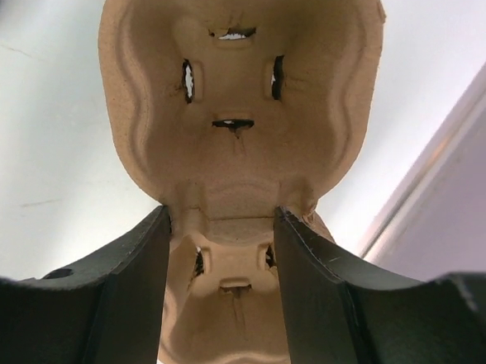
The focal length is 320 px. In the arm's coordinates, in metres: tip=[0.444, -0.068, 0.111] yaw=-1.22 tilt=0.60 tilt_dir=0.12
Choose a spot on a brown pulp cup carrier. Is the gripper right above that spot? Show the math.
Brown pulp cup carrier: pixel (239, 77)
Where the gripper would land: (222, 211)
Error right in the image ≈ 0.014 m
Error up in the image ≈ 0.059 m
Image right, in the arm's axes = (cos(yaw), sin(yaw)) = (cos(-1.22), sin(-1.22)) = (0.344, -0.939)
Image up, in the arm's axes = (-sin(yaw), cos(yaw)) = (0.939, 0.344)
Move = error right * image right + error up * image up = 0.014 * (0.344, -0.939) + 0.059 * (0.939, 0.344) = (0.060, 0.007) m
Goal = tip + move = (0.444, -0.068) + (0.060, 0.007) = (0.504, -0.061) m
Length of the move = sqrt(0.060^2 + 0.007^2) = 0.060 m
Lined up (within 0.02 m)? 0.060 >= 0.02, so no
